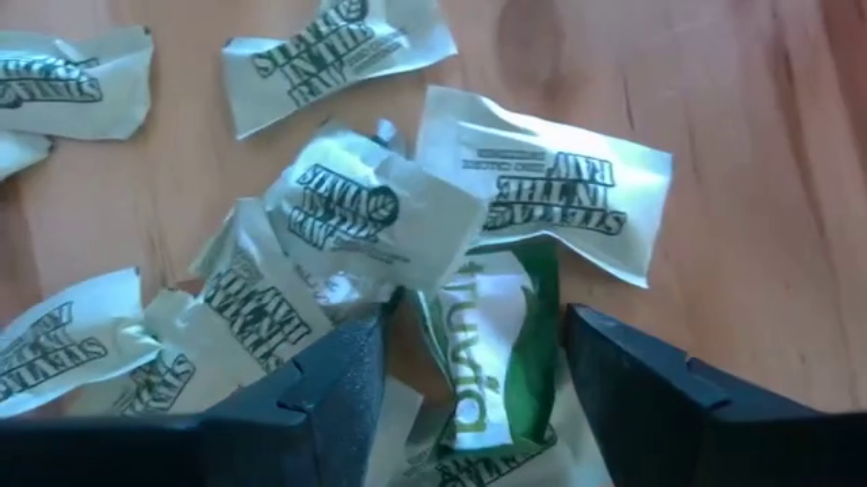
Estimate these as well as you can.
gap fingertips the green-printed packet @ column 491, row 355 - 0.010 m.
